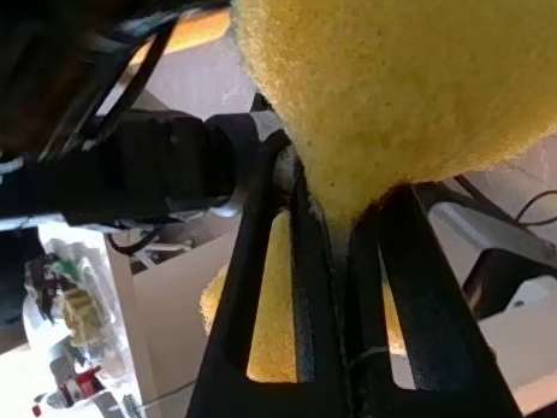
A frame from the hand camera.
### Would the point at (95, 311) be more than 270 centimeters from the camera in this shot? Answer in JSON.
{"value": false}

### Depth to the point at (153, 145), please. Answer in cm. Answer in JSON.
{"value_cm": 57.8}

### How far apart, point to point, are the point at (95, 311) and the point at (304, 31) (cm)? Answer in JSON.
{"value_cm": 172.4}

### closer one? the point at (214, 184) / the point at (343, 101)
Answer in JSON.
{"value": "point at (343, 101)"}

